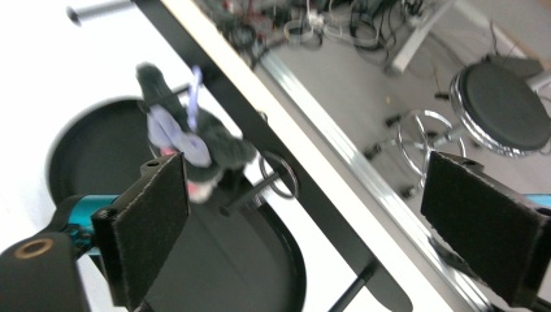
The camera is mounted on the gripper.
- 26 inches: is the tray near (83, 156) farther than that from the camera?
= No
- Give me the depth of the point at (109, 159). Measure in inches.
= 11.8
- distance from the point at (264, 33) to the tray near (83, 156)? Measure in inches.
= 46.4
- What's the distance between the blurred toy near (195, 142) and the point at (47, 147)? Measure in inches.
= 8.5
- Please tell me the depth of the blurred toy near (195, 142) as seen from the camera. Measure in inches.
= 7.1
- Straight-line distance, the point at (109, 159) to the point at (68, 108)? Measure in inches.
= 3.0
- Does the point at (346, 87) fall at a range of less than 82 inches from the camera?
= Yes
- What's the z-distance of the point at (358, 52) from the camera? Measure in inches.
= 56.3
